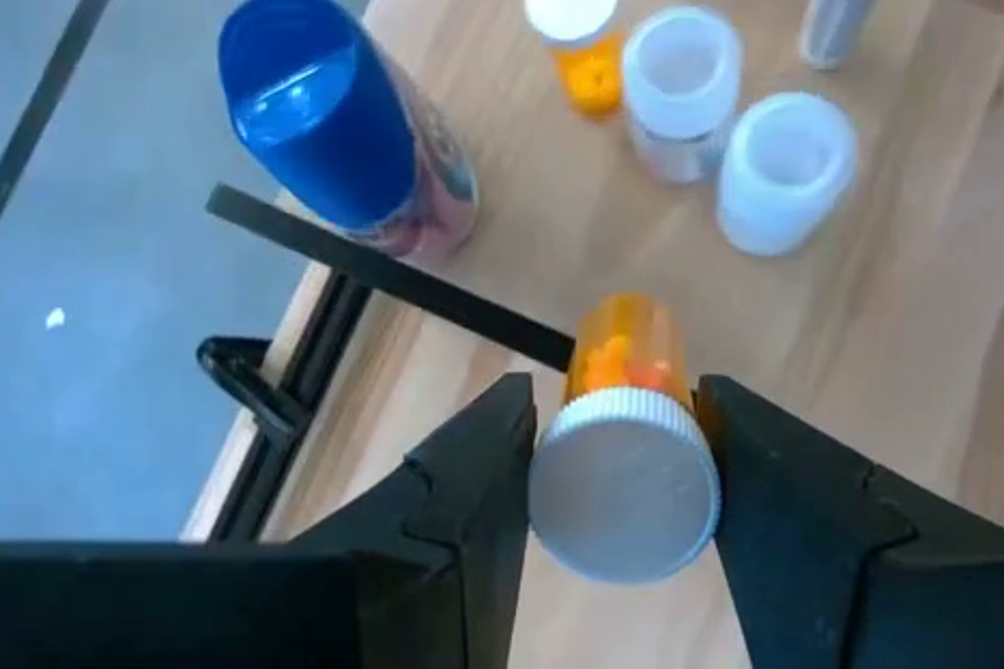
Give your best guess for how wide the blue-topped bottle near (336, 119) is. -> About 0.043 m
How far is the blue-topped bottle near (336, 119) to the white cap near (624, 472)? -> About 0.120 m
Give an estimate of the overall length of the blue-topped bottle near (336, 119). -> About 0.093 m
